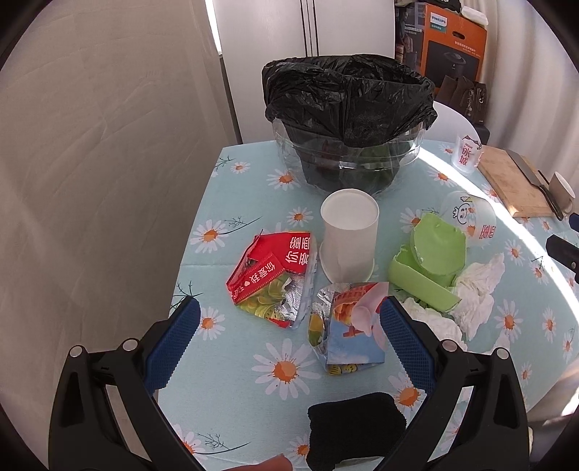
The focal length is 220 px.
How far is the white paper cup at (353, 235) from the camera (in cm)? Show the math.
Actual size ≈ 4.8 cm
Opposite edges: (324, 235), (376, 236)
Size in pixels = √((376 − 324)² + (236 − 235)²) = 52 px
Distance = focal length × actual size / size in pixels = 220 × 4.8 / 52 = 20.3 cm
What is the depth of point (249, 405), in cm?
17.2
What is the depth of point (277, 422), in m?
0.16
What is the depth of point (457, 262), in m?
0.20
